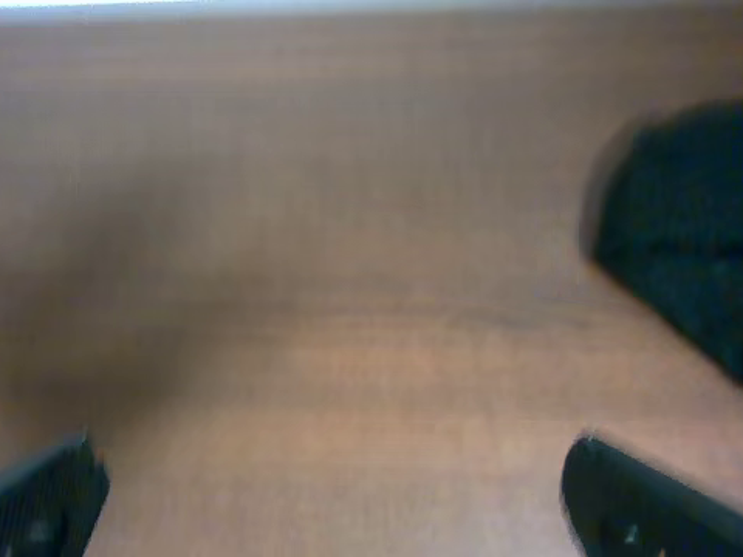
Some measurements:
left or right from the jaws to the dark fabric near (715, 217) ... Right
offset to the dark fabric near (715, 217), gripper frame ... Right 26.4 cm / down 3.4 cm / forward 26.0 cm
